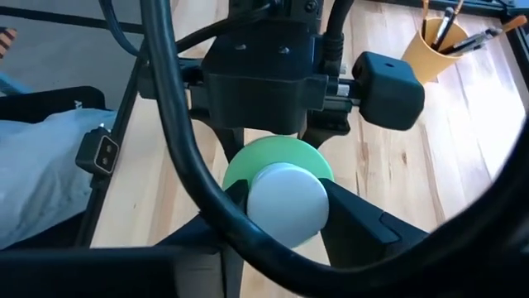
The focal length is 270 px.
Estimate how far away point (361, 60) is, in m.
0.184
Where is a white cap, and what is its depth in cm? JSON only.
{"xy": [287, 206], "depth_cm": 9.0}
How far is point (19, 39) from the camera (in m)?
1.407
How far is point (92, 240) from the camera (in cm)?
34.8
